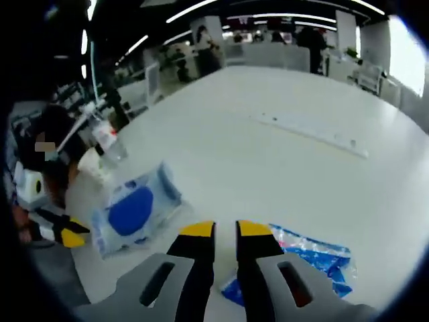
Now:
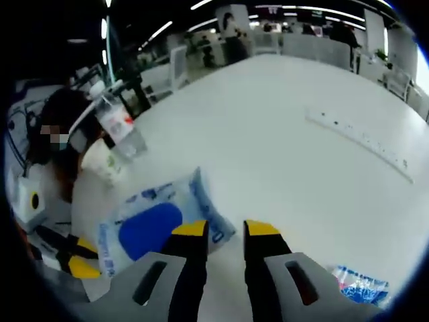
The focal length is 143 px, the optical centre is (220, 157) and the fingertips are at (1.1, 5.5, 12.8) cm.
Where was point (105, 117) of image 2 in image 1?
[95, 129]
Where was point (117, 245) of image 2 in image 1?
[107, 227]
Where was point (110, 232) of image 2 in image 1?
[101, 217]
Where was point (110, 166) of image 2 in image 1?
[100, 168]
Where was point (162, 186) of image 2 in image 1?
[140, 177]
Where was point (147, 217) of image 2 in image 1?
[129, 201]
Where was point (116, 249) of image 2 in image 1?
[106, 230]
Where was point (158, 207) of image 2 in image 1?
[137, 192]
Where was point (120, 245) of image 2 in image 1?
[109, 226]
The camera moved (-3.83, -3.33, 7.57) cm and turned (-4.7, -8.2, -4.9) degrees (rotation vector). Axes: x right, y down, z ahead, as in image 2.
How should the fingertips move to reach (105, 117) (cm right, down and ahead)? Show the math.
In image 1: (95, 129)
Lens distortion: too large to triangulate
Depth ~ 17.6 cm
Right of the camera ~ -19.5 cm
Down from the camera ~ -6.9 cm
From the fingertips = (right, down, depth) - fingertips = (-19.5, -6.9, 17.6) - (1.1, 5.5, 12.8) = (-20.6, -12.4, 4.8) cm
Is that point where the fingertips would close? no
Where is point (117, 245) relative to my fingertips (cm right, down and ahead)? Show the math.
In image 1: (107, 227)
Lens distortion: too large to triangulate
Depth ~ 13.8 cm
Right of the camera ~ -15.2 cm
Down from the camera ~ 13.1 cm
From the fingertips = (right, down, depth) - fingertips = (-15.2, 13.1, 13.8) - (1.1, 5.5, 12.8) = (-16.3, 7.6, 1.0) cm
Is that point where the fingertips would close? no
